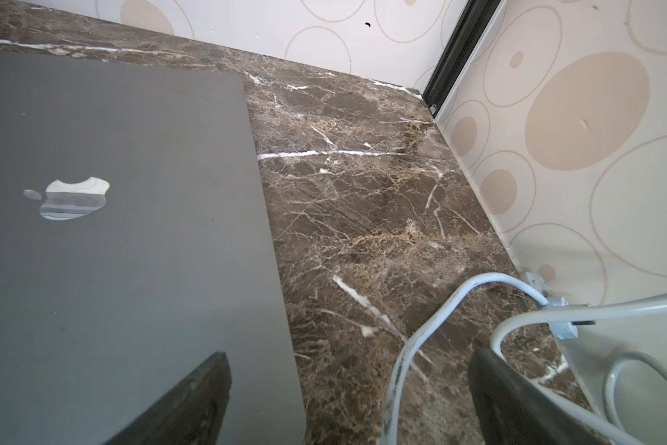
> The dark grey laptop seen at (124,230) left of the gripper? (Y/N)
Y
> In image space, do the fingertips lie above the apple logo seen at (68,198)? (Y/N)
N
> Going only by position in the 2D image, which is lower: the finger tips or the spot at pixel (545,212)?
The finger tips
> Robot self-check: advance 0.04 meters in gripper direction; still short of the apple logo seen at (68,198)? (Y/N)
Y
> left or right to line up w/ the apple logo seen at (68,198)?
Left
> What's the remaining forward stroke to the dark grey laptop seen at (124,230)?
6.5 centimeters
